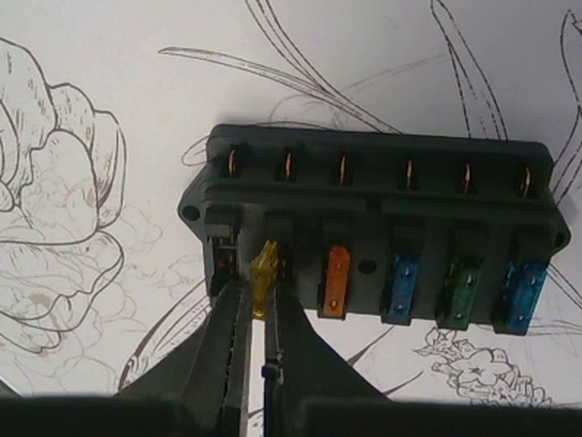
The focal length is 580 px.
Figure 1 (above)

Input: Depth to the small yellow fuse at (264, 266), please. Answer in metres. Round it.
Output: 0.14
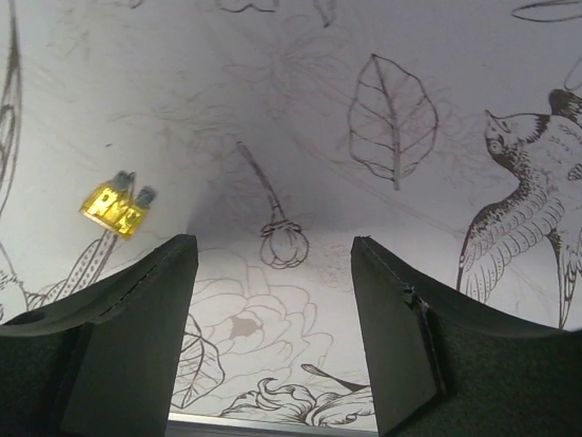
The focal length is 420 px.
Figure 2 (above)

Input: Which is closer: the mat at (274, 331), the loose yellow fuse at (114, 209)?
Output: loose yellow fuse
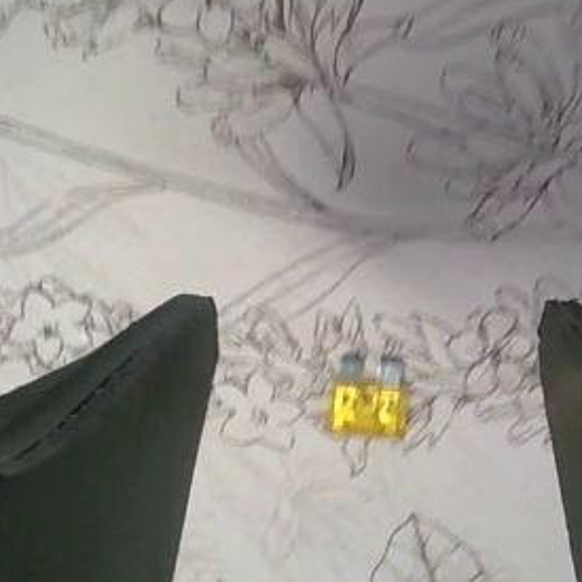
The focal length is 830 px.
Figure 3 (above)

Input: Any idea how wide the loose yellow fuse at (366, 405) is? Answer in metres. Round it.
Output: 0.02
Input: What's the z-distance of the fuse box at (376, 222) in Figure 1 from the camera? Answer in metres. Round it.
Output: 0.15
